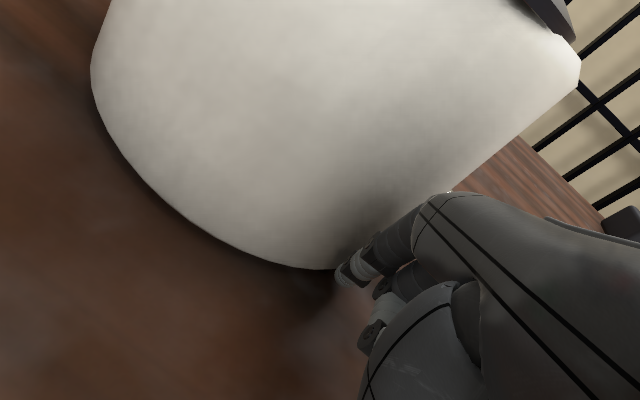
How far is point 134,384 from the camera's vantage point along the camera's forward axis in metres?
0.112

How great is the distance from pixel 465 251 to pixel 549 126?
6.343ft

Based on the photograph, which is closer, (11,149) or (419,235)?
(419,235)

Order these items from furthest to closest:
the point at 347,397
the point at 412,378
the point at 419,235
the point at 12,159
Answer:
the point at 347,397
the point at 12,159
the point at 419,235
the point at 412,378

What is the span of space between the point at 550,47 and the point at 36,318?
164 millimetres

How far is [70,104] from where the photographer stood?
0.515ft

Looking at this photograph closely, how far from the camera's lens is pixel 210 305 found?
142 mm

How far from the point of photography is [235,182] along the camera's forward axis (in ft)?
0.453

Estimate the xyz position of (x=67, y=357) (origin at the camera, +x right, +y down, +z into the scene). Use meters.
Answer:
(-0.069, 0.043, 0.106)

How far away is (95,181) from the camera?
0.143 m

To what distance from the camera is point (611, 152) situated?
62.29 inches

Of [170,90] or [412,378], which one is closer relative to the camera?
[412,378]

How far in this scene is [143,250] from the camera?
0.139m

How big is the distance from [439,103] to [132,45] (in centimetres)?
10.7

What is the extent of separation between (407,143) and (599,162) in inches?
74.00

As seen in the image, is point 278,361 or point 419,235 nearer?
point 419,235

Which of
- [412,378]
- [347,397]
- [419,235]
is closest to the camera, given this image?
[412,378]

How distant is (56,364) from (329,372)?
0.094 meters

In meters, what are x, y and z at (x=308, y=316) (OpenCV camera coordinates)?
(-0.005, 0.050, 0.166)

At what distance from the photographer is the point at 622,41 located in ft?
4.877

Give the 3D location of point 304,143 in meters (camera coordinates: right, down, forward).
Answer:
(-0.005, -0.018, 0.125)

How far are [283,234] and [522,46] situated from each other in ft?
0.331

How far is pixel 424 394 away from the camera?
0.235ft
